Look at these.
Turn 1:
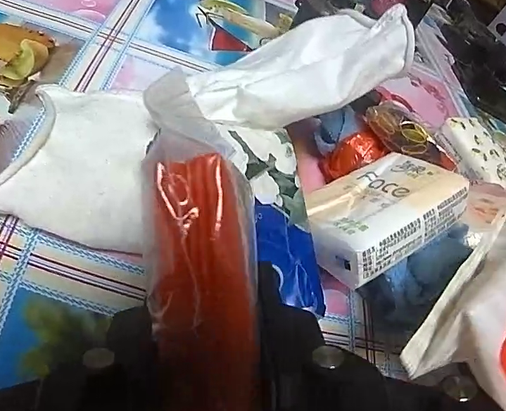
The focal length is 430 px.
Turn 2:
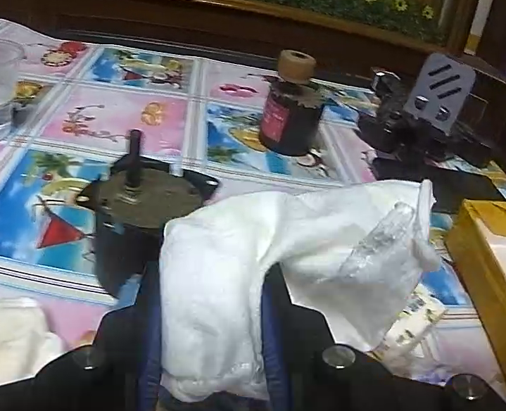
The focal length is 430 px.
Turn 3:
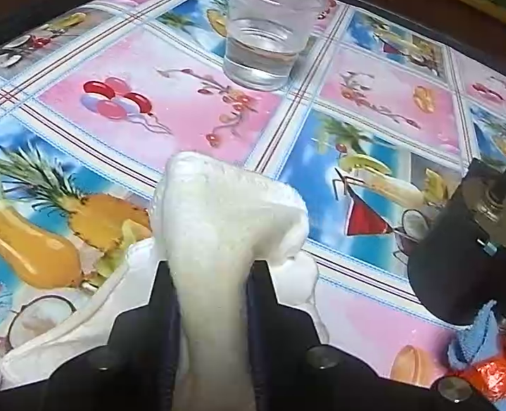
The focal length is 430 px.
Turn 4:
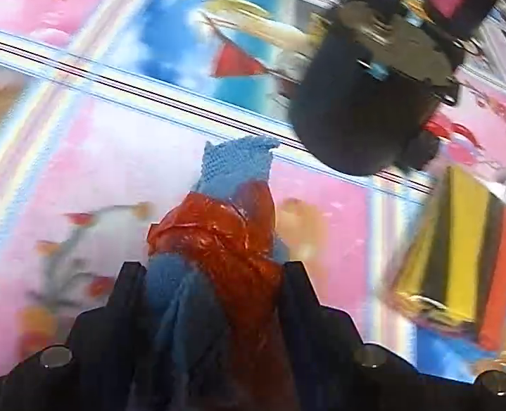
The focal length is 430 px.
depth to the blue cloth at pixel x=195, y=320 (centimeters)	10.3
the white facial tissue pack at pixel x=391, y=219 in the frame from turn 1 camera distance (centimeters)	15.2
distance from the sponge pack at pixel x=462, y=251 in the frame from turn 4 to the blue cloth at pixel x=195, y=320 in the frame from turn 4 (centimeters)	11.5
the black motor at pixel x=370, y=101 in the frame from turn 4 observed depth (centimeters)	15.7
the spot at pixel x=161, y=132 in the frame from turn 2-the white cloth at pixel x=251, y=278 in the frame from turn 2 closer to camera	white cloth at pixel x=251, y=278 in the frame from turn 2
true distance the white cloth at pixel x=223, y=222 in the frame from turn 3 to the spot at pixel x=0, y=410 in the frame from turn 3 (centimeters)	7.4
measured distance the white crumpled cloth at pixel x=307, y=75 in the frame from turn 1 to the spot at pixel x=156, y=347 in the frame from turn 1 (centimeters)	11.8
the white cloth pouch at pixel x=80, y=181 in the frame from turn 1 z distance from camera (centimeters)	15.0
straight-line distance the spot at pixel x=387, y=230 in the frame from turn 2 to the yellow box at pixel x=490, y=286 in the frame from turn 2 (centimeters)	20.9
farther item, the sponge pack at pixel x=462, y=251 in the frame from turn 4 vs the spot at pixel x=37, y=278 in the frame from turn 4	sponge pack at pixel x=462, y=251 in the frame from turn 4
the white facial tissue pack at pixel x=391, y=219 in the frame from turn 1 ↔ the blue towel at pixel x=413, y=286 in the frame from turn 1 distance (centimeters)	3.1
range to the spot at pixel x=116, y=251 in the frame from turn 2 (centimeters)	20.9
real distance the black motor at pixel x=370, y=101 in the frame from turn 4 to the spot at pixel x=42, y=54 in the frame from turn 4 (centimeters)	14.3
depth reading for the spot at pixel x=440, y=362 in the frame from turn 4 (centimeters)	15.4
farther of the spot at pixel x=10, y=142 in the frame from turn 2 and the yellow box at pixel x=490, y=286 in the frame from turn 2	spot at pixel x=10, y=142 in the frame from turn 2
